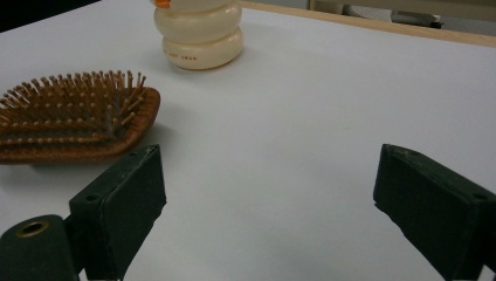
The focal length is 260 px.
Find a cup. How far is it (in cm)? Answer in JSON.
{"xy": [199, 32], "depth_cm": 27.0}
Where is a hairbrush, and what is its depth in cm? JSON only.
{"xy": [75, 123], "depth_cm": 19.0}
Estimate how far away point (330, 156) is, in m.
0.198
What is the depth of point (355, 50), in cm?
31.9
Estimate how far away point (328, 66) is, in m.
0.297
